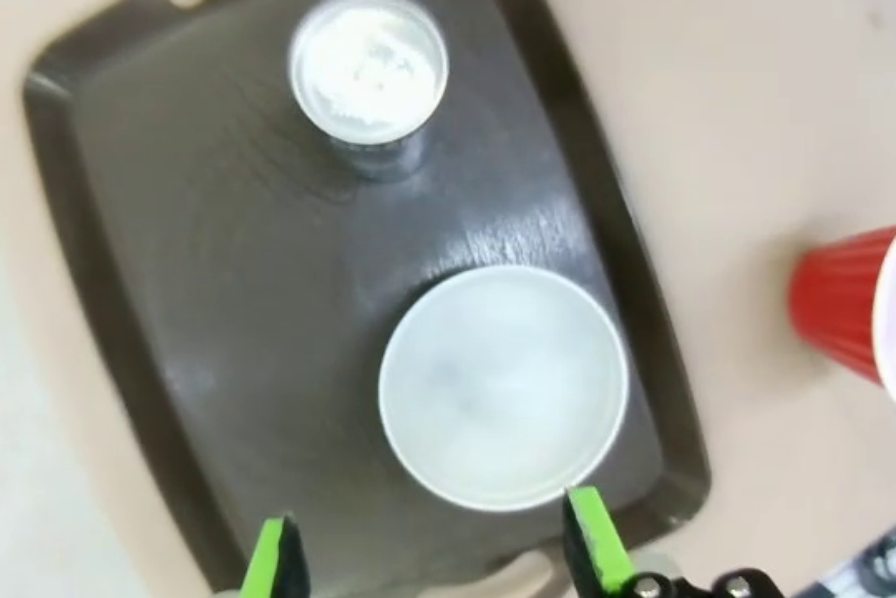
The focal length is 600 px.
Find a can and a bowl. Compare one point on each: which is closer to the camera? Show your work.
Can: pixel (369, 60), depth ≈ 18.6 cm
Bowl: pixel (501, 389), depth ≈ 31.1 cm
Compare the depths: 18.6 < 31.1
Closer to the camera: can
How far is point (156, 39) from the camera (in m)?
0.30
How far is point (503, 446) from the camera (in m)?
0.30
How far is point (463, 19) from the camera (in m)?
0.30
